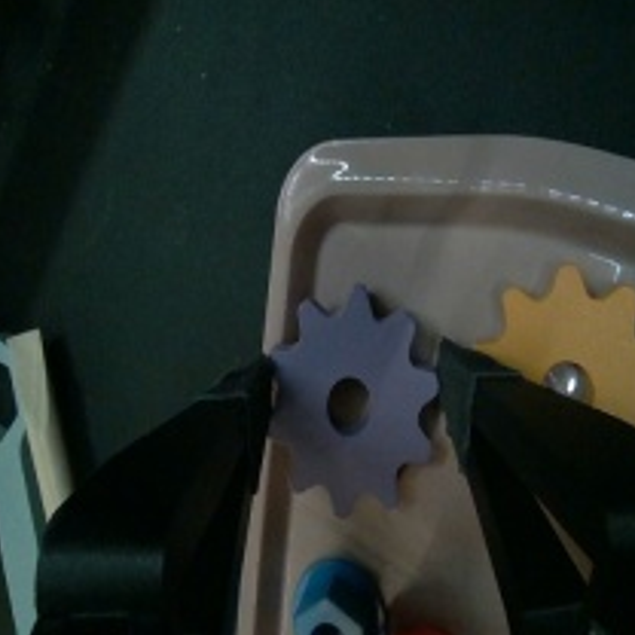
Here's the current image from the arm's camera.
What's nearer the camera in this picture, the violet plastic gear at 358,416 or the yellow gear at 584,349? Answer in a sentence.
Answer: The yellow gear is the nearer one.
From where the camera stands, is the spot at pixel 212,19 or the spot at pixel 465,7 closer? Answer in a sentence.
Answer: Pretty sure it's the spot at pixel 465,7.
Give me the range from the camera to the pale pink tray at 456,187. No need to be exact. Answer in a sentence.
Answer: The depth is 14 cm.
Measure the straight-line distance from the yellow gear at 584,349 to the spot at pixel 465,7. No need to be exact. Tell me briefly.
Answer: About 8 cm, straight-line.
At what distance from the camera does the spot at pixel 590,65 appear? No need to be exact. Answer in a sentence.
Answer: It's roughly 13 cm from the lens.
